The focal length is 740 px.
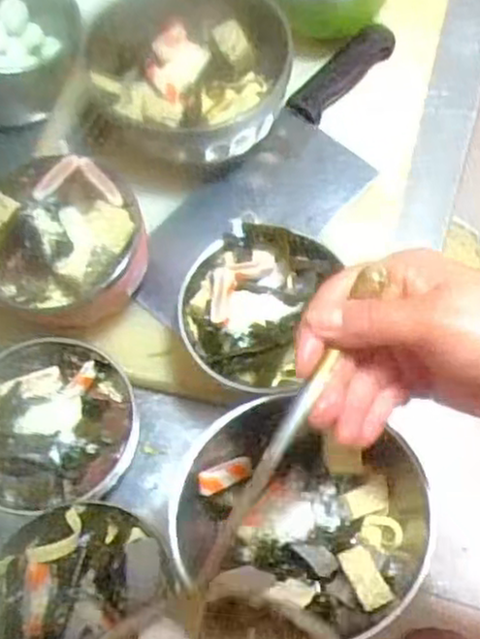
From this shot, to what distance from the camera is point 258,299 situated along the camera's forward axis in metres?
0.499

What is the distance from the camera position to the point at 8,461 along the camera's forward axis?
0.488 meters

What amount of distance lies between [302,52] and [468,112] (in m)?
0.161

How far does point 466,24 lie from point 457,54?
39 mm

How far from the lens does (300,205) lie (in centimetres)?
61.0

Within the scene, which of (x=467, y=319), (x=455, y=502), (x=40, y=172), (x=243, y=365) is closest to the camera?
(x=467, y=319)

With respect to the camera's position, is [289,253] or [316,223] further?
[316,223]

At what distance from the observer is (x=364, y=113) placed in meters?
0.647

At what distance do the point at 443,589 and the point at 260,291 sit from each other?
36.05 inches

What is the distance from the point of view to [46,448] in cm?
48.6

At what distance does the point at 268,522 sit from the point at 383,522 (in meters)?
0.078

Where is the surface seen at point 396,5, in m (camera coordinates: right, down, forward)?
(0.137, -0.272, 0.656)

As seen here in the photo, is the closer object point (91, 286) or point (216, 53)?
point (91, 286)

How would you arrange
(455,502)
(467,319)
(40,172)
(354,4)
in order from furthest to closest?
(455,502) → (354,4) → (40,172) → (467,319)

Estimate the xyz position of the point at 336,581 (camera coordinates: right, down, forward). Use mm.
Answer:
(62, 168, 459)

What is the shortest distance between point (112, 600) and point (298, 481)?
13.5cm

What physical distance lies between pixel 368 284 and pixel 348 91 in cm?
35.7

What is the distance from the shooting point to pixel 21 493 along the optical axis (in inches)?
19.48

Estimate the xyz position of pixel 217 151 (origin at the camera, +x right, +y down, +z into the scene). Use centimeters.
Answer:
(-1.6, -12.8, 58.3)

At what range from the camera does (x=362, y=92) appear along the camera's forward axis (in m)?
0.656

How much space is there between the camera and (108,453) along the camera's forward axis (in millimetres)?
511

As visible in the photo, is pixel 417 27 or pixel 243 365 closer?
pixel 243 365

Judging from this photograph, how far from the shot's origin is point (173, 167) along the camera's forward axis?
614 millimetres
